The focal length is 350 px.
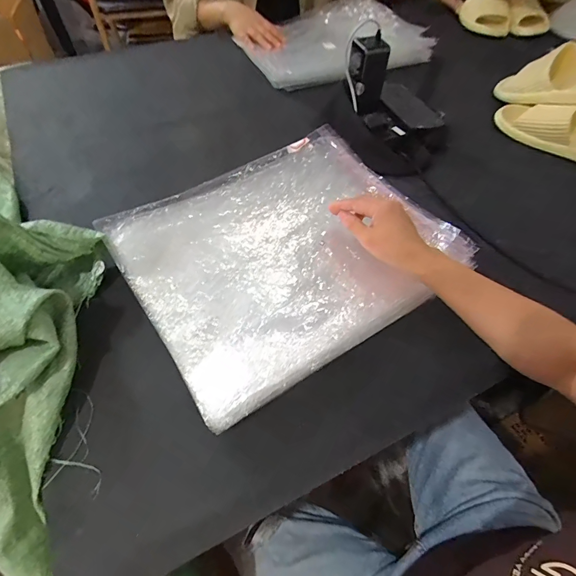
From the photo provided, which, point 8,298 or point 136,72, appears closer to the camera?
point 8,298

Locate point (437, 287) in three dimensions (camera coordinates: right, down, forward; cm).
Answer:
(17.6, 0.0, 41.6)

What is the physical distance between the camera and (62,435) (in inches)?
14.01

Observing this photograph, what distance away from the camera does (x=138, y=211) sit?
0.48 meters

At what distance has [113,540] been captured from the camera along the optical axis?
1.007ft

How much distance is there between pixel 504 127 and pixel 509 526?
26.80 inches

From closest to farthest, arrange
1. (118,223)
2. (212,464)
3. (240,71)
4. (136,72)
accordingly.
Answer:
(212,464)
(118,223)
(136,72)
(240,71)

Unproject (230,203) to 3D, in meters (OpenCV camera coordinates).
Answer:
(-0.085, -0.125, 0.524)

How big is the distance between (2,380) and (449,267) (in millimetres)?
483

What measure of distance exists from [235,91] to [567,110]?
72.1 cm

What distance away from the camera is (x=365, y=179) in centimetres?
55.7

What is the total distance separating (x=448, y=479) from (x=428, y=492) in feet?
0.12

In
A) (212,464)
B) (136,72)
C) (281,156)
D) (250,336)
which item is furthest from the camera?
(136,72)

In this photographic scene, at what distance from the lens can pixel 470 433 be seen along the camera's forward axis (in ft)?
1.99

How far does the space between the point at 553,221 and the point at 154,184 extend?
29.73 inches

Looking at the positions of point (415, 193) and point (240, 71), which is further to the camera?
point (240, 71)

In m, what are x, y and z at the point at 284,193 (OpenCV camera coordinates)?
(-0.005, -0.141, 0.529)

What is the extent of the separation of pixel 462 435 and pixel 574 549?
1.189 ft

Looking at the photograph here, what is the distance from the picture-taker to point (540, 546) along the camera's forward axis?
275mm

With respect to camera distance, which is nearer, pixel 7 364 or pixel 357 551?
pixel 7 364

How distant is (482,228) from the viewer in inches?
29.65

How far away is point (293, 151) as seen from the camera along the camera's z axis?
557 mm

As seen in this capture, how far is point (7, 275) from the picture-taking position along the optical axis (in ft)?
1.22
